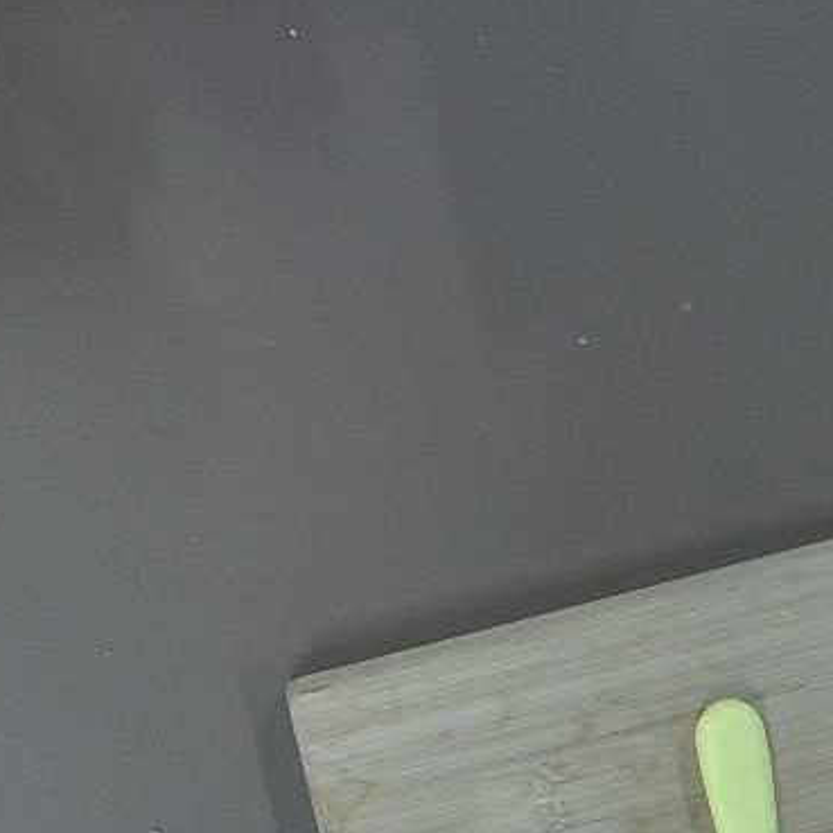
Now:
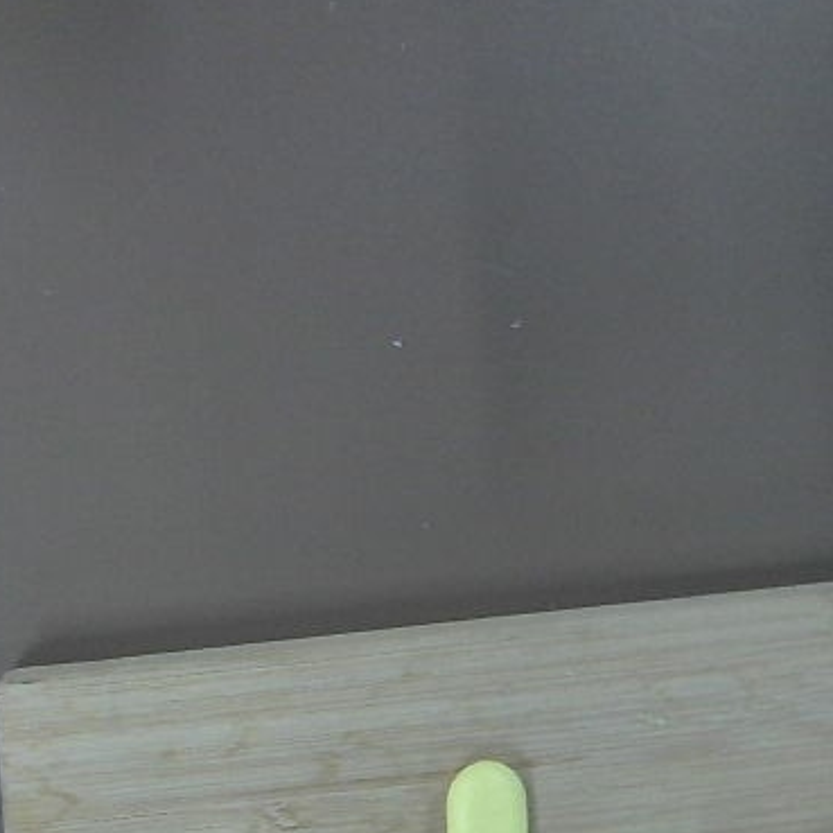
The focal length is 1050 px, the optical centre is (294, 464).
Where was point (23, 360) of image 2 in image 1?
[257, 405]
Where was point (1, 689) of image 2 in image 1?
[294, 699]
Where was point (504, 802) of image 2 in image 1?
[746, 732]
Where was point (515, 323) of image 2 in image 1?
[687, 305]
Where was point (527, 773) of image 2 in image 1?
[760, 704]
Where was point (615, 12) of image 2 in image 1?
[738, 3]
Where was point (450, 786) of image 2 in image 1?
[696, 726]
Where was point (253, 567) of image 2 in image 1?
[486, 558]
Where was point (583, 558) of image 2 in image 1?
[776, 507]
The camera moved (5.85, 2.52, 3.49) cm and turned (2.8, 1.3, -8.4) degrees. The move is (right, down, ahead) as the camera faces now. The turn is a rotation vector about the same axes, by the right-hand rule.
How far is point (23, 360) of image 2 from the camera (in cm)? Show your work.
Same point in image 1: (257, 405)
Lens distortion: small
Without the rotation = (257, 405) rotated by (-2.8, -1.3, 8.4) degrees = (239, 450)
Disparity in x = 239 - 23 = 216 px
Pixels from centre = 239 - 294 = -55 px
Depth = (focal length * move right - pixels from centre * move ahead) / disparity = (1050 * 5.85 - (-55) * 3.49) / 216 = (6142.5 - (-191.95)) / 216 = 6334.45 / 216 = 29.3 cm
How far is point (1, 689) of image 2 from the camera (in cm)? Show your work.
Same point in image 1: (294, 699)
Lens distortion: small
Without the rotation = (294, 699) rotated by (-2.8, -1.3, 8.4) degrees = (232, 749)
Disparity in x = 232 - 1 = 231 px
Pixels from centre = 232 - 294 = -62 px
Depth = (focal length * move right - pixels from centre * move ahead) / disparity = (1050 * 5.85 - (-62) * 3.49) / 231 = (6142.5 - (-216.38)) / 231 = 6358.88 / 231 = 27.5 cm
